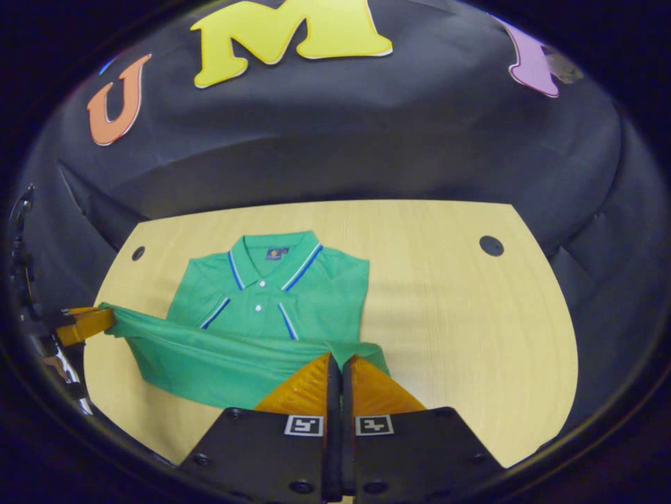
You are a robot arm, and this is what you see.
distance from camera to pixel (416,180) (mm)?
Pixel (416,180) sits 419 millimetres from the camera.
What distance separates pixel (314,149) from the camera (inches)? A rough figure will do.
The range from the camera to pixel (314,149) is 15 inches.
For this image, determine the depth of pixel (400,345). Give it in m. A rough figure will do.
Looking through the camera, pixel (400,345) is about 0.27 metres away.
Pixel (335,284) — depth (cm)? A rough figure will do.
The camera is separated from pixel (335,284) by 34 centimetres.
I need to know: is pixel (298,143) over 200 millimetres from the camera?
Yep
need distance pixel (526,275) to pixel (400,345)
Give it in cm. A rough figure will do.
The distance separating pixel (526,275) and pixel (400,345) is roughly 30 centimetres.
